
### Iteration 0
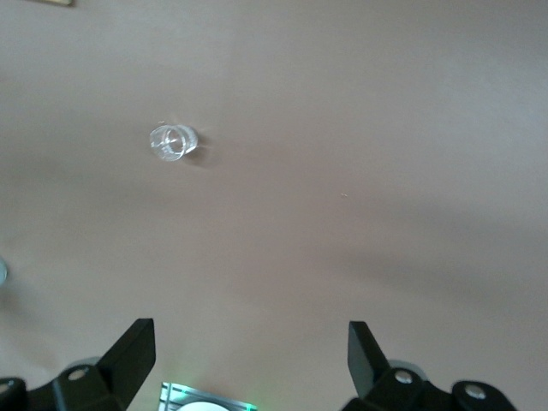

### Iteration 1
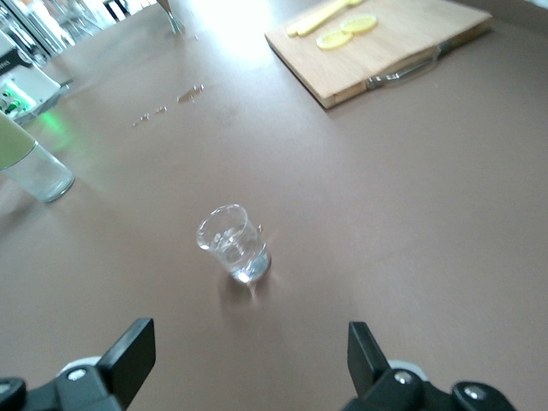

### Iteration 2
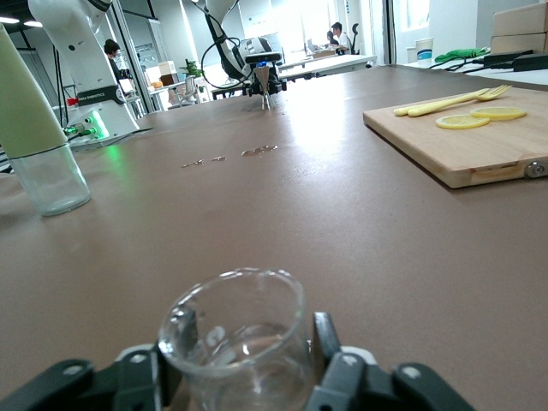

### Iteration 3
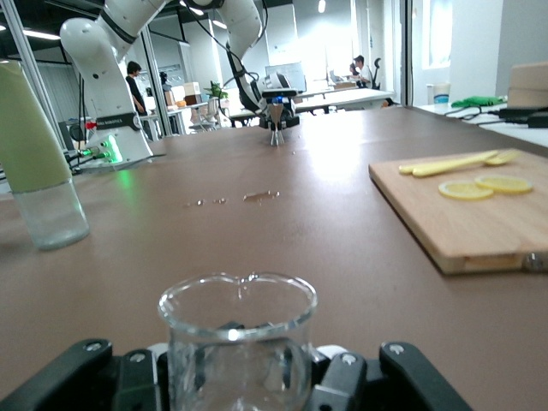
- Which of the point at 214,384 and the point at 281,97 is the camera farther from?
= point at 281,97
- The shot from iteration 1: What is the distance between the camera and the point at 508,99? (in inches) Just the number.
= 13.4
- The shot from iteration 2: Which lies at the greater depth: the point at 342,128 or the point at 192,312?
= point at 342,128
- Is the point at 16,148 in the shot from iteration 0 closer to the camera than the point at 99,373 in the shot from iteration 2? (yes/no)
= no
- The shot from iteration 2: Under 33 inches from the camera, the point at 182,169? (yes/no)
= yes
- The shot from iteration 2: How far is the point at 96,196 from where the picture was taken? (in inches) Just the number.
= 19.1
